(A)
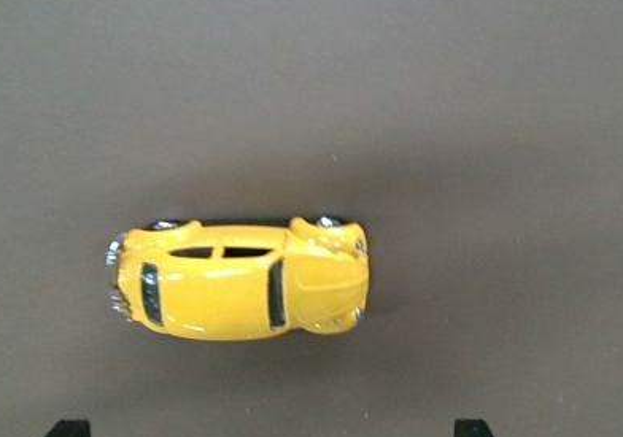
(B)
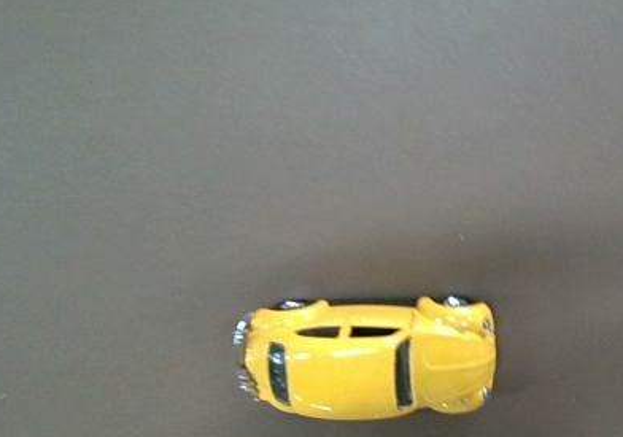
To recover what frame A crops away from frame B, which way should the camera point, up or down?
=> Up
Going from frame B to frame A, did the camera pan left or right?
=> Right
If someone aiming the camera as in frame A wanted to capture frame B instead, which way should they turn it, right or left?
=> Left
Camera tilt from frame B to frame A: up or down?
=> Down
